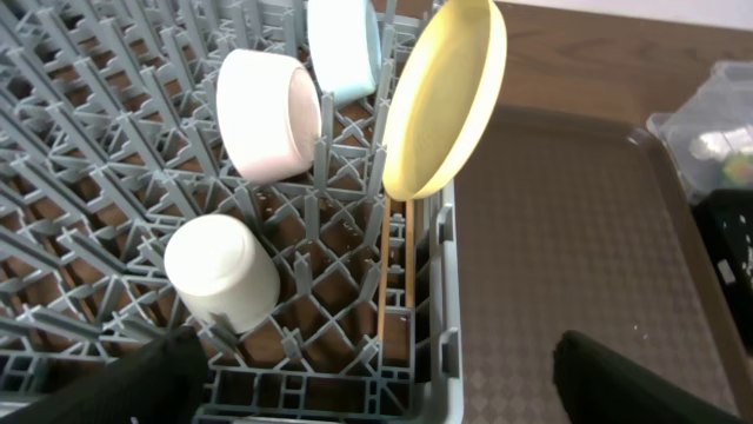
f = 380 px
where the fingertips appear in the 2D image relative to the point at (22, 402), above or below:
Above.
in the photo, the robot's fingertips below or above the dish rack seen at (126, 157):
Below.
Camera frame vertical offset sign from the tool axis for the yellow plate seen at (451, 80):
Up.
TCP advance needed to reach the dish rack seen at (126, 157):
0.297 metres.
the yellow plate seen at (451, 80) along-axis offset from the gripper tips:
0.292 metres.
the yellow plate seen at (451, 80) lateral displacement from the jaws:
Right: 0.065 metres.
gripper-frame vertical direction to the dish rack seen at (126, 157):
Down.
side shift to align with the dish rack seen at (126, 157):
Left: 0.256 metres.
